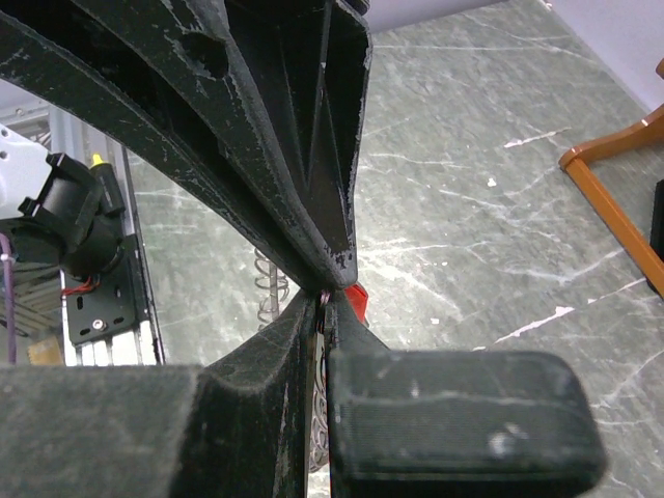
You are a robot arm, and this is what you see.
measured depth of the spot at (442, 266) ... 18.6 inches
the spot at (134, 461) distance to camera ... 1.2 inches
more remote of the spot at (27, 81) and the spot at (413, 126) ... the spot at (413, 126)
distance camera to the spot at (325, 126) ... 4.9 inches
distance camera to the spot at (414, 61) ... 24.7 inches
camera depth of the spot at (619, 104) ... 23.0 inches
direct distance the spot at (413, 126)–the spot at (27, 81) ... 20.8 inches
